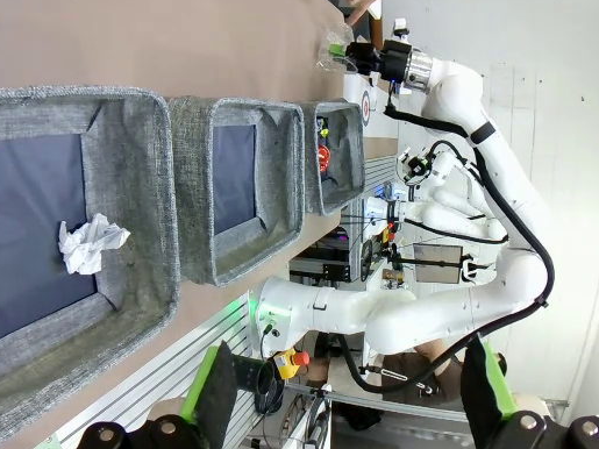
Measured from the camera, pixel (143, 66) is 17.1 inches away.
The actual distance between pixel (31, 330) and pixel (44, 419) is close to 3.7 inches.
The z-distance from the camera to pixel (166, 219) is 15.2 inches.
Pixel (98, 397) has a depth from the camera of 15.8 inches.
Pixel (593, 47) lies at roughly 103.7 inches from the camera.
Of pixel (44, 419) and pixel (309, 150), the one in front from the camera's view is pixel (44, 419).
The distance from the camera to pixel (31, 330) is 12.6 inches.
